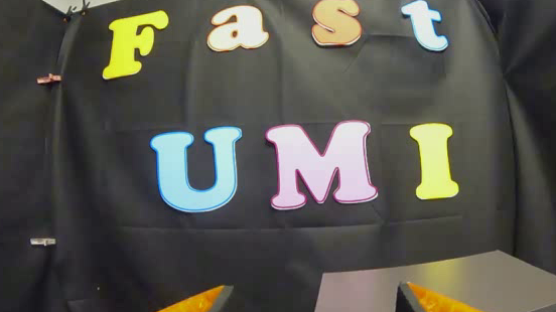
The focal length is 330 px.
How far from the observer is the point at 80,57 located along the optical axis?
3.811 feet

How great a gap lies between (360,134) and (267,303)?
2.411 ft

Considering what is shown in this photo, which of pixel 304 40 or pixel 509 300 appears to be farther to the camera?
pixel 304 40

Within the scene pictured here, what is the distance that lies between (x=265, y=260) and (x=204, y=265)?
0.676 ft

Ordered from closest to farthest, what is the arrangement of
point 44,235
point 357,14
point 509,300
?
point 509,300 < point 44,235 < point 357,14

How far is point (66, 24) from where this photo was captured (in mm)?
1183

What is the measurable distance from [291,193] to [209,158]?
0.307 meters

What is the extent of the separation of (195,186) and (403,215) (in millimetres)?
708

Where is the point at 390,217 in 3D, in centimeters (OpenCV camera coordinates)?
(37.4, 24.0, 104.5)

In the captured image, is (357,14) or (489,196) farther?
(357,14)

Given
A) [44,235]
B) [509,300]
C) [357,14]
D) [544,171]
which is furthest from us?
[357,14]

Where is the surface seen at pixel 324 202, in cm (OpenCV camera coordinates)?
(15.2, 17.7, 106.5)

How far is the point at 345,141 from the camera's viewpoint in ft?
3.590

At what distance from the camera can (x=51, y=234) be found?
3.303 feet

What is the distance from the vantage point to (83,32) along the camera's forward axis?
1185mm

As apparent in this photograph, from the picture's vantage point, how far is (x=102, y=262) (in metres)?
1.037

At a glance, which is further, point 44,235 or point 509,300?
point 44,235

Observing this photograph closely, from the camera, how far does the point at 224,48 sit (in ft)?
3.808

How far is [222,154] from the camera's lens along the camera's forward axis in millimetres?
1097

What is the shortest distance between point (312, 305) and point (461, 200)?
66.5cm

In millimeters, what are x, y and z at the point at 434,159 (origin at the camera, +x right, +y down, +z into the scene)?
(540, 13, 1053)

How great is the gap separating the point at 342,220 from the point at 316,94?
0.506 m

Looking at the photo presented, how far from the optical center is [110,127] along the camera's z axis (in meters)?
1.113
